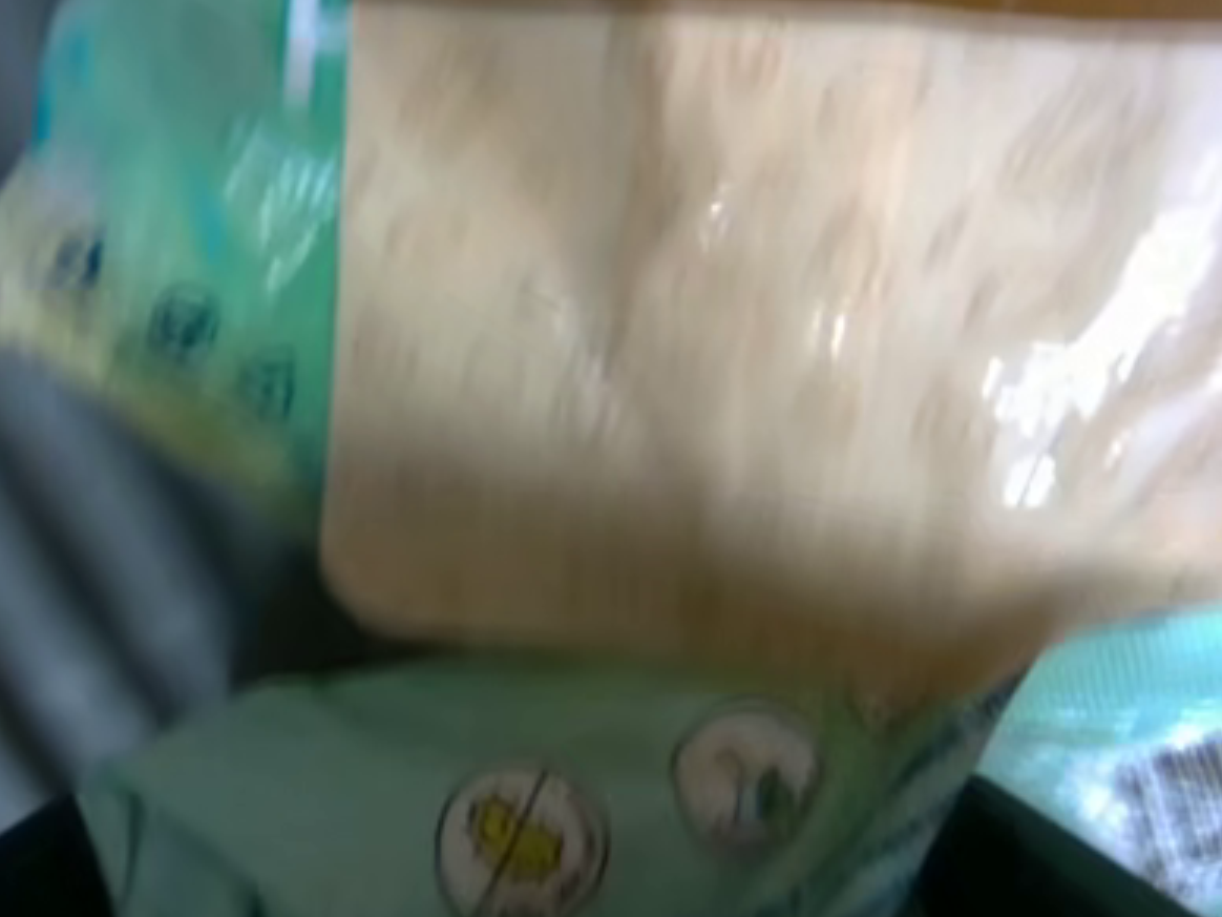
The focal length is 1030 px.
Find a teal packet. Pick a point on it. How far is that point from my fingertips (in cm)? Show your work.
Where the fingertips would meet: pixel (554, 819), depth ≈ 9.5 cm
Teal packet: pixel (530, 896), depth ≈ 7.3 cm
Forward = object depth - fingertip depth = 7.3 - 9.5 = -2.2 cm
Right of the fingertips ≈ -0.1 cm
Down from the fingertips ≈ -0.2 cm
Total distance = √(forward² + right² + down²) = √((-2.2)² + (-0.1)² + (-0.2)²) = 2.2 cm
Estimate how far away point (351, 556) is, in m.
0.076
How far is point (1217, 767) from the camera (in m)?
0.088
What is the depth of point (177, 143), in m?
0.073
